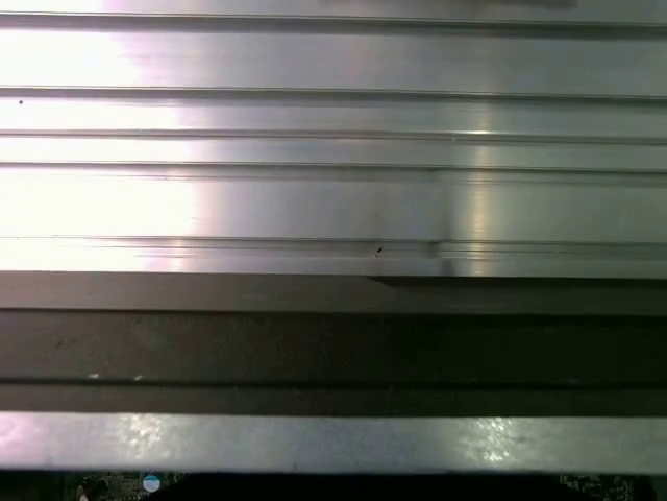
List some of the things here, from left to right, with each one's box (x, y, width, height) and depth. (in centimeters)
- silver metal bar: [0, 27, 667, 70]; 21.3 cm
- silver metal bar: [0, 91, 667, 53]; 21.7 cm
- silver metal bar: [0, 166, 667, 112]; 22.4 cm

